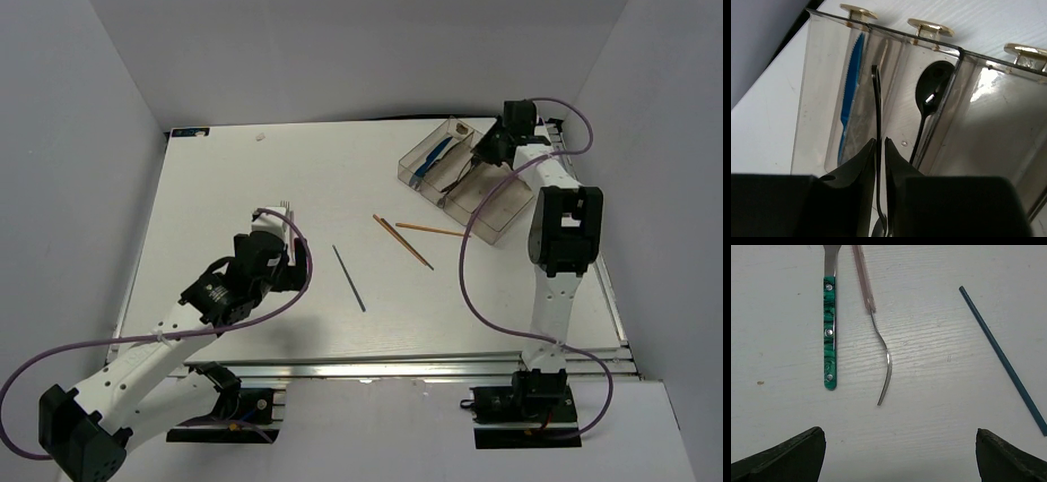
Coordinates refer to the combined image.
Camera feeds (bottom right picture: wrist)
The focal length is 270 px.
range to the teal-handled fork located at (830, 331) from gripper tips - 173 mm
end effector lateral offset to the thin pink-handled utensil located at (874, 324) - 32 mm left
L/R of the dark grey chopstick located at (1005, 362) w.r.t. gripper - right
